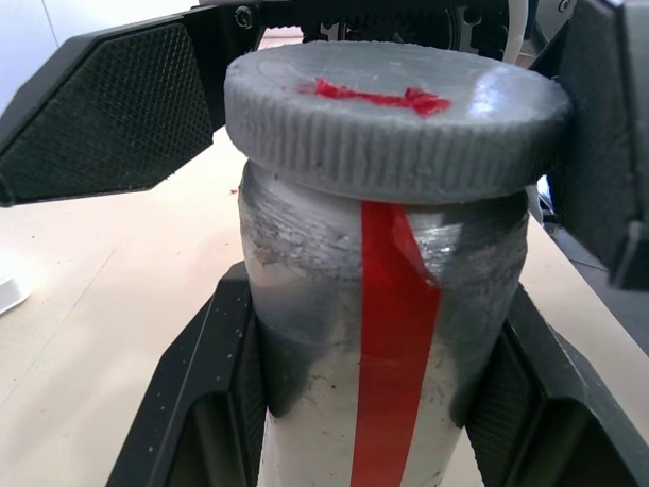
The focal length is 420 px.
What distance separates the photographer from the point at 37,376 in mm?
253

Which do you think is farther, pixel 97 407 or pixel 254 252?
pixel 97 407

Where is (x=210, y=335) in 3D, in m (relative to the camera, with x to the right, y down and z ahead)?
(-0.017, 0.014, 0.065)

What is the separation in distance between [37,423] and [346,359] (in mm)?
244

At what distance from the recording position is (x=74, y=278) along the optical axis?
33.1cm

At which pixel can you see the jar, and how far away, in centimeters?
(306,302), 5.8 centimeters

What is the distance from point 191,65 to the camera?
0.079 meters

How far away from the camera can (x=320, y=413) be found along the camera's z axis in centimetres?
6.8

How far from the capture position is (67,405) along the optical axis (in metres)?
0.236

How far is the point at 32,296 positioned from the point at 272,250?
1.093 feet

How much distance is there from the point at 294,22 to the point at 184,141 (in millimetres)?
39

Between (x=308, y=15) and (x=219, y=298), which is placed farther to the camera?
(x=308, y=15)

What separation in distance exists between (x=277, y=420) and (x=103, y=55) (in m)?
0.068

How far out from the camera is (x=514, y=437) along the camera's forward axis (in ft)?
0.200

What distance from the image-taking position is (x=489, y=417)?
69 mm

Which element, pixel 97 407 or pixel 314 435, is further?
pixel 97 407

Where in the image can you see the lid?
(392, 122)

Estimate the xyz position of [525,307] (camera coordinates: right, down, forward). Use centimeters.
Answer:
(3.3, 1.1, 6.9)

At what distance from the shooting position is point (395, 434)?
0.224 ft
